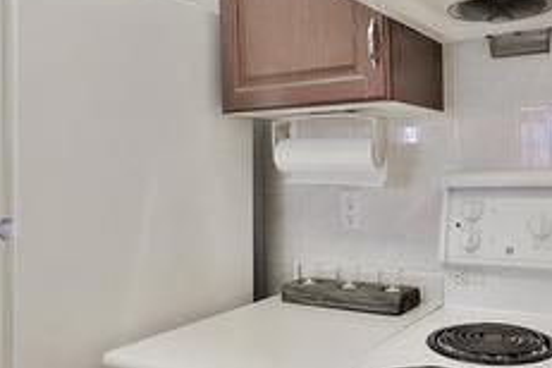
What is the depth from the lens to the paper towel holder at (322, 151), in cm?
149.9
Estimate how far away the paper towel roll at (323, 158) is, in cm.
152.0
